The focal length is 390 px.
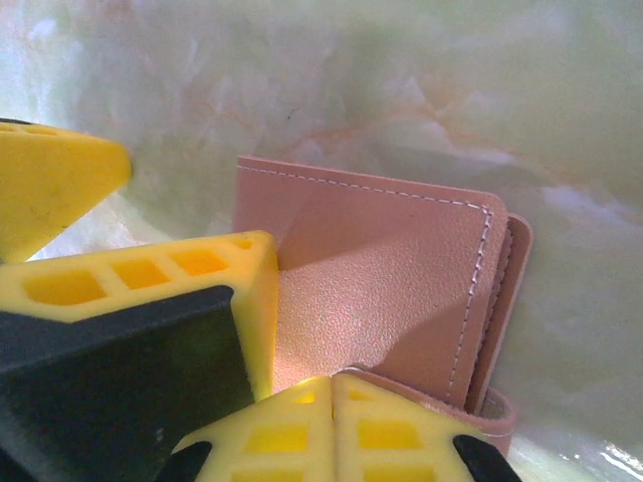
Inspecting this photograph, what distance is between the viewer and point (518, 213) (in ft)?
0.276

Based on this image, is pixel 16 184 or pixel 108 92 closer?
pixel 16 184

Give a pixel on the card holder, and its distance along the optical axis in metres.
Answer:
[382,272], 0.091 metres

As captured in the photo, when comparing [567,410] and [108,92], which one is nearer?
[567,410]

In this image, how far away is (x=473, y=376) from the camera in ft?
0.283

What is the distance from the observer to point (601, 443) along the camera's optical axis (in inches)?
3.23

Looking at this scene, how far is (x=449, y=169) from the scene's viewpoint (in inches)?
3.57

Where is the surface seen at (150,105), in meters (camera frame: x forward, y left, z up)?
(0.149, 0.067, 0.052)

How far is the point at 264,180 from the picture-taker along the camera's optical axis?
0.107 metres

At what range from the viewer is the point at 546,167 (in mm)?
80

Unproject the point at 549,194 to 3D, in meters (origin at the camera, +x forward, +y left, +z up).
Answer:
(0.080, -0.047, 0.010)

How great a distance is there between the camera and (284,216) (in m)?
0.105

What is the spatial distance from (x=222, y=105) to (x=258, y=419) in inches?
3.85

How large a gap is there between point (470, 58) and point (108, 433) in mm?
97

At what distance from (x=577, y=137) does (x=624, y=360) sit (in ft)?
0.150

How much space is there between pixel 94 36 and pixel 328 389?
0.172 meters

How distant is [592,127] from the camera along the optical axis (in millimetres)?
75

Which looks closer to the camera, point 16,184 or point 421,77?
point 421,77
